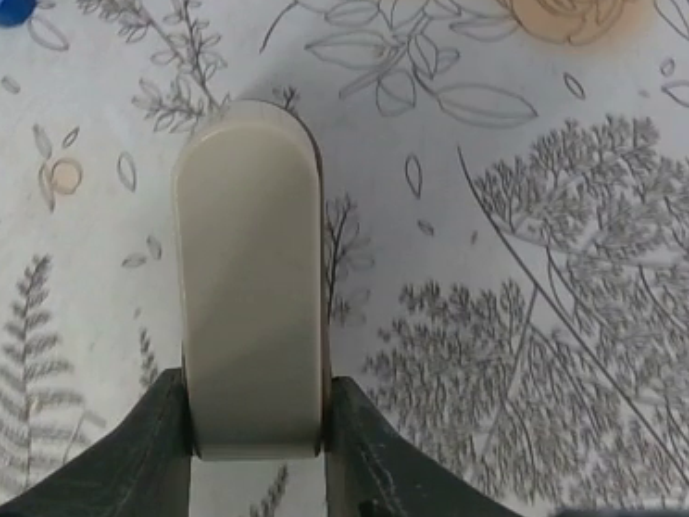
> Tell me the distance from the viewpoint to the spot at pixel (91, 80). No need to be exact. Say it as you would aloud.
Sixteen centimetres.
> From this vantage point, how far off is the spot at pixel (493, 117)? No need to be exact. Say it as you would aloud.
Sixteen centimetres.
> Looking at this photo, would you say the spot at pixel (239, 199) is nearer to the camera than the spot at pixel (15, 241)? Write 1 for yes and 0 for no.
1
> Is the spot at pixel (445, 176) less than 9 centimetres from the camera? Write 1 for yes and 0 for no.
0
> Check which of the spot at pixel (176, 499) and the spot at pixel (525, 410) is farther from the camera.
The spot at pixel (525, 410).
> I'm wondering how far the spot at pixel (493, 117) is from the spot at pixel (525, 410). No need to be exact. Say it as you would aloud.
Six centimetres.
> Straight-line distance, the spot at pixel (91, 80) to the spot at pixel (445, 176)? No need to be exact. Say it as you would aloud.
Eight centimetres.
